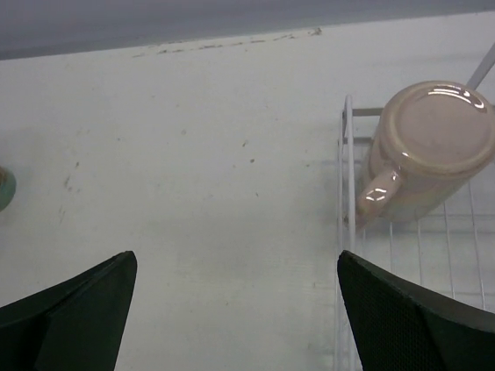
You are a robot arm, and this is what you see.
<question>Which side should I shove the beige mug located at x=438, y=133 from, left or right, so it slides out of the frame across the more distant side edge?</question>
<answer>right</answer>
<question>If the gripper slid straight sideways into the beige mug, which side of the beige mug, as the camera sees it, would not take the hit, left or right?</question>
<answer>right</answer>
